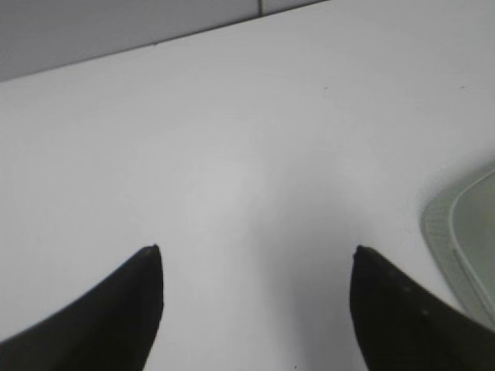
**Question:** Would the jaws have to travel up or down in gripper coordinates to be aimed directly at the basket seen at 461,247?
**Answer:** down

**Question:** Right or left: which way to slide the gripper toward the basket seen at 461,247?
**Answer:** right

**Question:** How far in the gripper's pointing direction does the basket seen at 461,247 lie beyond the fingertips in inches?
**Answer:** approximately 6.0 inches

